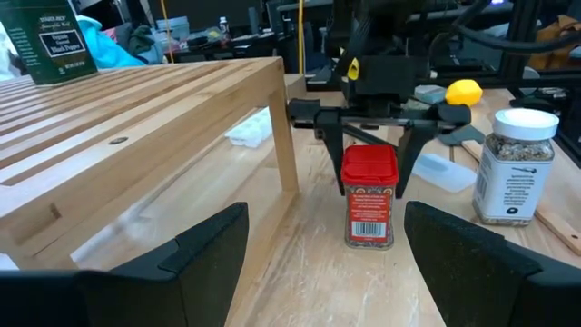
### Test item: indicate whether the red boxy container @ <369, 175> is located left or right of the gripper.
right

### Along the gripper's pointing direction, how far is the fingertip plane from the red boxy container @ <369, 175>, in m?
0.137m

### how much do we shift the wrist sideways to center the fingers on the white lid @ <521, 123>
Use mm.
right by 178mm

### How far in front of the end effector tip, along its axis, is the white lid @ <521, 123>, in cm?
14.2cm

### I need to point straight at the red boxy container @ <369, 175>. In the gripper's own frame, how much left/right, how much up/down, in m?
right by 0.055m; down by 0.037m

